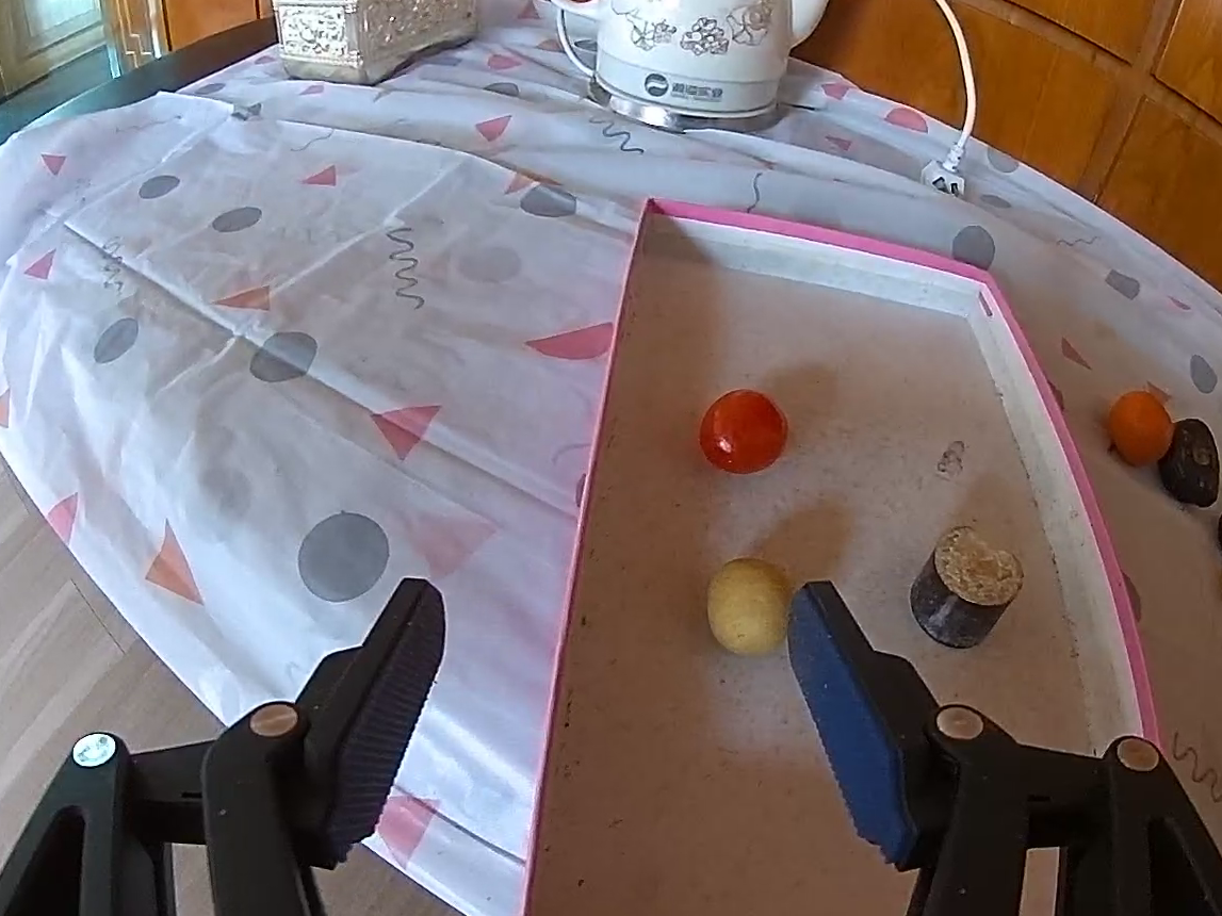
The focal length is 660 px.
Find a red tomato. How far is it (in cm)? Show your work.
Position in the image: (743, 431)
Edges: (704, 413), (782, 452)
Apparent size = sqrt((782 - 704)**2 + (452 - 413)**2) = 87 px
Real size ~ 3.0 cm
Depth = focal length * real size / apparent size = 660 * 3.0 / 87 = 22.8 cm
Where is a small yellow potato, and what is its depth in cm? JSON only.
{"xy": [748, 604], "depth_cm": 17.2}
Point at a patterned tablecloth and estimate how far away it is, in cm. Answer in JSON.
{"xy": [279, 314], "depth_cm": 26.7}
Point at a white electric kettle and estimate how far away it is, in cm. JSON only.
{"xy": [689, 16], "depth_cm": 38.6}
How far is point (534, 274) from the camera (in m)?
0.304
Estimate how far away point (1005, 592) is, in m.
0.174
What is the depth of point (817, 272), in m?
0.313
